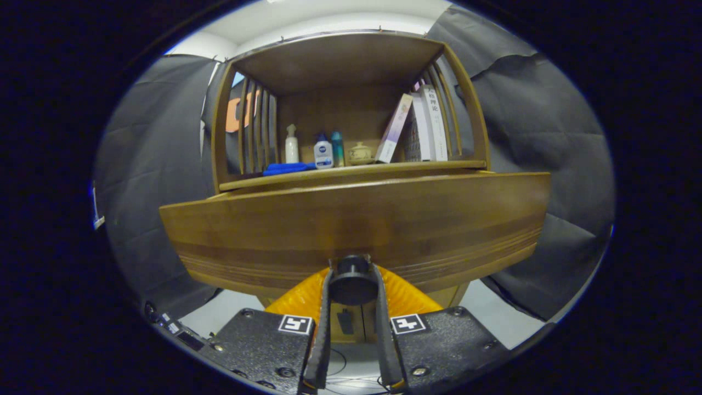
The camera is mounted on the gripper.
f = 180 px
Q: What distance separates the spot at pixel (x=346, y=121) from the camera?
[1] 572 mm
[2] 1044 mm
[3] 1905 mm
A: [1]
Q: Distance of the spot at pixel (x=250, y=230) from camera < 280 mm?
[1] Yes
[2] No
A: [1]
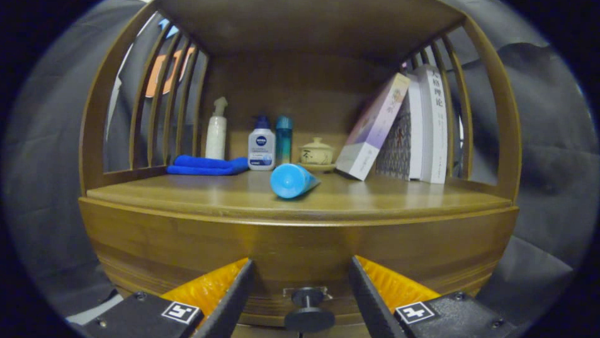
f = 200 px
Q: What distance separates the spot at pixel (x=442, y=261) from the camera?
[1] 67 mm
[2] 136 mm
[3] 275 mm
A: [2]
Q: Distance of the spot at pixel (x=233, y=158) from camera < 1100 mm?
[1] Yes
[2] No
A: [1]
